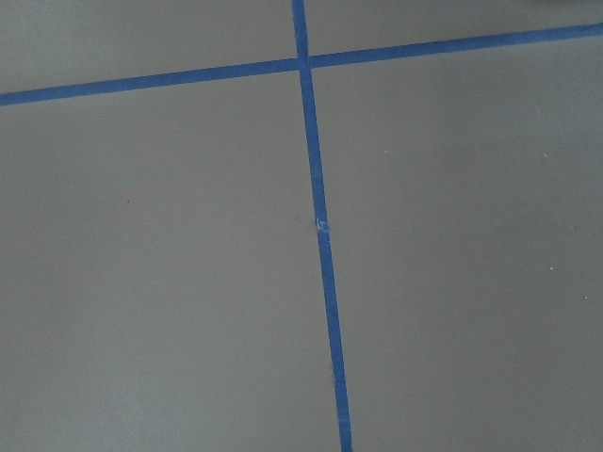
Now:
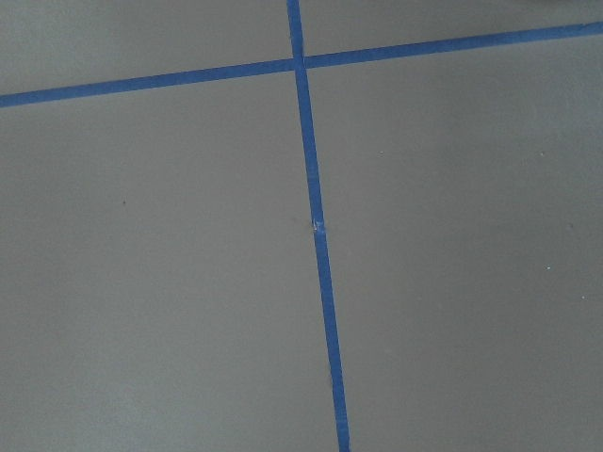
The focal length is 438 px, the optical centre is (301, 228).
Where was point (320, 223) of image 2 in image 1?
[324, 223]
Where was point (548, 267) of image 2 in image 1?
[551, 268]
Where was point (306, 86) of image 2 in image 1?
[311, 85]
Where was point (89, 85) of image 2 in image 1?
[94, 83]
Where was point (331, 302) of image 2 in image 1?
[334, 302]
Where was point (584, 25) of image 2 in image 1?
[588, 27]
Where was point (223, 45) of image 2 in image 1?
[228, 44]
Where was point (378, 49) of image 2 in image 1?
[382, 49]
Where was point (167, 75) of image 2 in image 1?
[172, 74]
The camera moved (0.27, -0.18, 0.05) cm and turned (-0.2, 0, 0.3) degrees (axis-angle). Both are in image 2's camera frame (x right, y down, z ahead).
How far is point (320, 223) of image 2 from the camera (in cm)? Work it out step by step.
In image 1: (324, 223)
Lens distortion: small
Corrected for the turn = (324, 223) rotated by (0.2, 0, -0.3) degrees = (324, 221)
Disparity in x = 324 - 320 = 4 px, too small to triangulate
Depth ~ 36.7 cm
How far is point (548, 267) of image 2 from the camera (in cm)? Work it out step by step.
In image 1: (551, 268)
Lens distortion: small
Corrected for the turn = (551, 268) rotated by (0.2, 0, -0.3) degrees = (551, 265)
Disparity in x = 551 - 548 = 3 px, too small to triangulate
Depth ~ 36.4 cm
